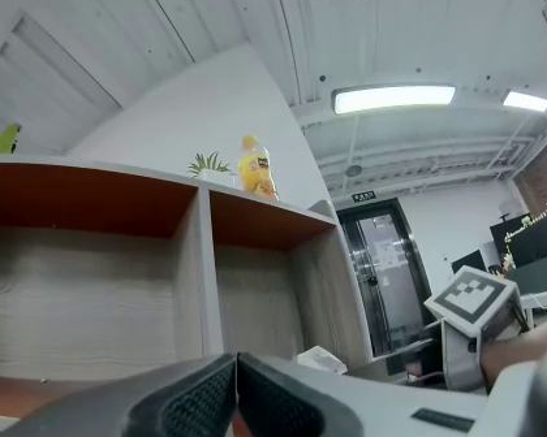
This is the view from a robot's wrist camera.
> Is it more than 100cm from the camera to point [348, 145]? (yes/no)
yes
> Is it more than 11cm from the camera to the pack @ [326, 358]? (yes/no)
yes
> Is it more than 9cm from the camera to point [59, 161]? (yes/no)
yes
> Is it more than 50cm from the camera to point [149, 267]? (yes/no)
no
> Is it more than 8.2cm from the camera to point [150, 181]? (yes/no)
yes
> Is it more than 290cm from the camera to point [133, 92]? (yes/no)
no
